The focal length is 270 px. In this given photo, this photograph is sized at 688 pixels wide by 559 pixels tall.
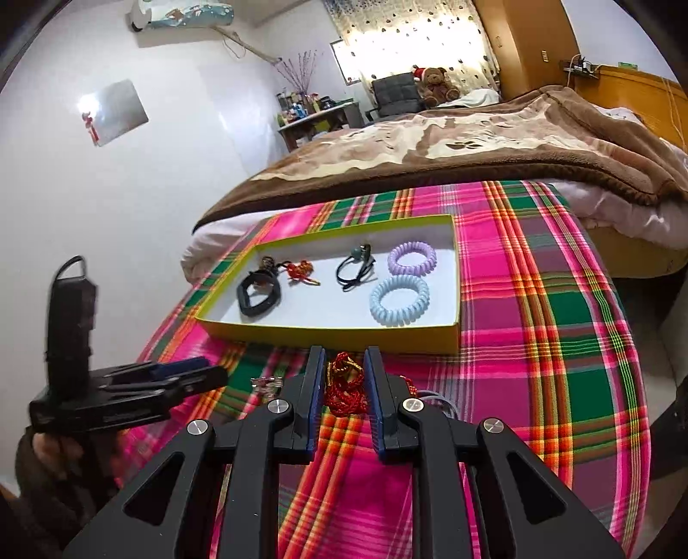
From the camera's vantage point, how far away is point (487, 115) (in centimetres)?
107.3

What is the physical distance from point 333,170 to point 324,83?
214.8 cm

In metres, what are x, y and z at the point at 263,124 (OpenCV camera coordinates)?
(-0.724, -1.527, 2.033)

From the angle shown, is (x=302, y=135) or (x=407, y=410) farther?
(x=302, y=135)

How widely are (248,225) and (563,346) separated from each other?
731 mm

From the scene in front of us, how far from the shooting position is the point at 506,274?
209 mm

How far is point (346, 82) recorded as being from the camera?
6.833ft

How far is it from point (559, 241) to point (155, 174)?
177.1 centimetres

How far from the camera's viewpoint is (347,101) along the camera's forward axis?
7.026ft

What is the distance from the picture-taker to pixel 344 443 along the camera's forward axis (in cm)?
15.5

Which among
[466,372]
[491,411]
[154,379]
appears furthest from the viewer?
[154,379]

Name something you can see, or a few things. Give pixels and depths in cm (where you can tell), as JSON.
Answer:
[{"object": "red cord", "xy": [344, 393]}, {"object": "cloth", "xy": [559, 301], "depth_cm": 16.4}]

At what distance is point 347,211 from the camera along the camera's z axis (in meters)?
0.424

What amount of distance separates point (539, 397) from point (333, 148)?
1.285 metres

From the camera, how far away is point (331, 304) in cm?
26.3

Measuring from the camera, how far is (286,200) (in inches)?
26.43

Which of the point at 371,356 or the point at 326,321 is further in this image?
the point at 326,321

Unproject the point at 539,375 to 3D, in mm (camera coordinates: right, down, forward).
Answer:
(134, 58, 135)
